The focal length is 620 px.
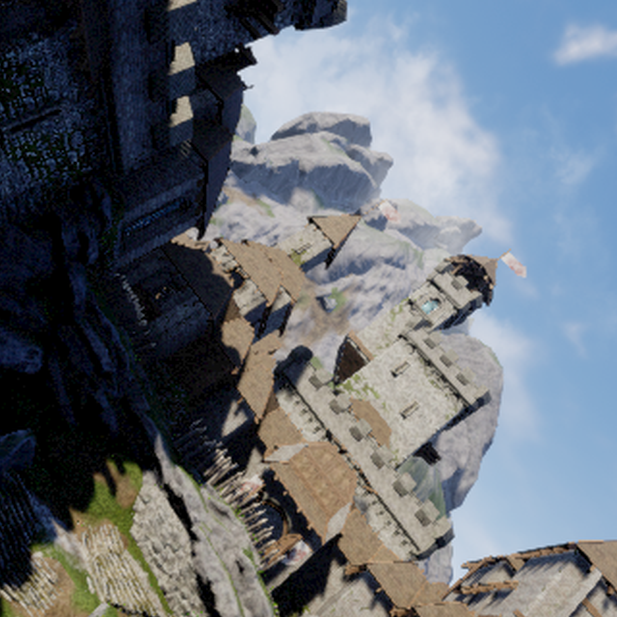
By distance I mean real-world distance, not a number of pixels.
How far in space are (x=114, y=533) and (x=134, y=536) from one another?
1378 mm

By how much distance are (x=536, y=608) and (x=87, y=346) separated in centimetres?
2810

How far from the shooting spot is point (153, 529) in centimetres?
3195

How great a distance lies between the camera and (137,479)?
32696mm

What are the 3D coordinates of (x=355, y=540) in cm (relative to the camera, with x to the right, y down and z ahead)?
(306, 1576, 4547)

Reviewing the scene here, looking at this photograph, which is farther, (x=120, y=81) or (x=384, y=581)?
(x=384, y=581)

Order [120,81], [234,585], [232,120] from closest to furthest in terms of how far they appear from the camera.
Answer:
[120,81], [234,585], [232,120]

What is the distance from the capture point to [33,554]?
941 inches

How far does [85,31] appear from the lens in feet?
58.9

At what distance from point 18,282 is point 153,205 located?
762cm

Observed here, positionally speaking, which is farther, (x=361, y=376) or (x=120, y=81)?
(x=361, y=376)

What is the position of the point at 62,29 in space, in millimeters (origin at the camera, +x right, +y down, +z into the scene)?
(-8026, -9079, 18634)

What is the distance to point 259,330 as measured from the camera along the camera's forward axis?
167ft

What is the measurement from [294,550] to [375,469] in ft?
64.1

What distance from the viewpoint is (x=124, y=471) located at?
32235 mm

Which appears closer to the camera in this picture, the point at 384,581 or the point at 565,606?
the point at 565,606

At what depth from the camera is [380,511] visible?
58026mm

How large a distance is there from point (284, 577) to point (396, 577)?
23.8 ft

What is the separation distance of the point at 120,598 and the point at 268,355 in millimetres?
45615

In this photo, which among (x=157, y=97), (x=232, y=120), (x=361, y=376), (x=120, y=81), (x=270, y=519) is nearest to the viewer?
(x=120, y=81)

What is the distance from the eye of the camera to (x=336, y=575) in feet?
144

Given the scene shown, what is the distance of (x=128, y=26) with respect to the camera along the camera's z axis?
19.9 meters

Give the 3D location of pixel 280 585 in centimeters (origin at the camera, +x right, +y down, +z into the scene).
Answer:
(-202, 1757, 4248)
